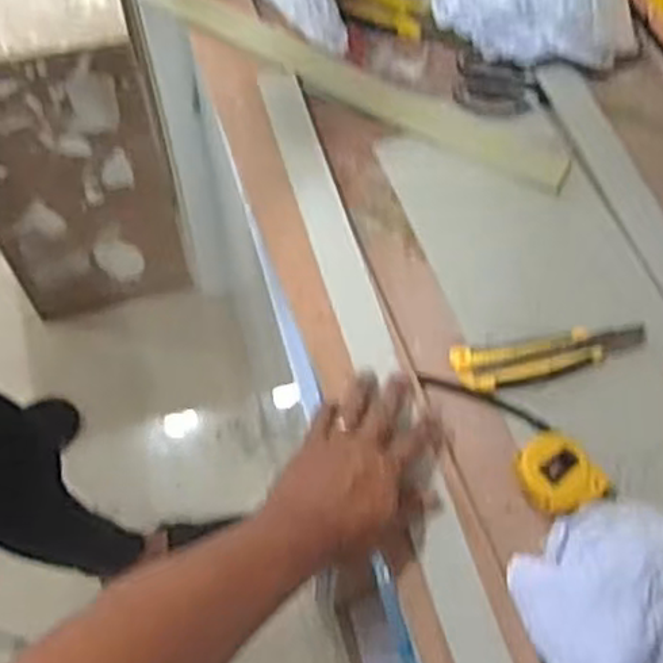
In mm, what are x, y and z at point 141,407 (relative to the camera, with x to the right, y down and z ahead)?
(-361, 143, 1726)

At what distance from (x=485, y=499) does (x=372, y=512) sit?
144 millimetres

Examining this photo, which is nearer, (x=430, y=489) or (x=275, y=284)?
(x=430, y=489)

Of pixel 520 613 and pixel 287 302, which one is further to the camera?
pixel 287 302

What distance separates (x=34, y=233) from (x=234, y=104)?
68.6cm

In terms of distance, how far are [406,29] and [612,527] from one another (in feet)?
1.84

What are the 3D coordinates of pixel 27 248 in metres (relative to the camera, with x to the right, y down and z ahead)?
(-0.502, -0.140, 1.490)

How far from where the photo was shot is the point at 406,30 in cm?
94.5

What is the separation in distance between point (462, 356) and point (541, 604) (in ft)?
0.70

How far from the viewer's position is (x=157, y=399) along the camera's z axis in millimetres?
1729

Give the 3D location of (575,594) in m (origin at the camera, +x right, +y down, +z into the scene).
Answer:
(0.185, 0.197, 0.675)

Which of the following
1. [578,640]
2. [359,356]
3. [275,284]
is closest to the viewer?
[578,640]

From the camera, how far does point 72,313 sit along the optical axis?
1644 millimetres

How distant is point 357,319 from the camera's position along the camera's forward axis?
78.2 centimetres

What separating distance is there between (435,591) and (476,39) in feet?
1.85

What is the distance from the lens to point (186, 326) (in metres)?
1.71

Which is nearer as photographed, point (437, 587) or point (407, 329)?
point (437, 587)

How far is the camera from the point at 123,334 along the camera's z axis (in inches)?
66.57

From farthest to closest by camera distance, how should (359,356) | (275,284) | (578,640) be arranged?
(275,284)
(359,356)
(578,640)

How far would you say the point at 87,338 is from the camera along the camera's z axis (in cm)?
168.4

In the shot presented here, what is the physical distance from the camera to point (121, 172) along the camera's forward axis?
4.470ft

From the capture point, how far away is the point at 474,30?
3.014ft

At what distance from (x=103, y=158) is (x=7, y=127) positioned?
14.6cm
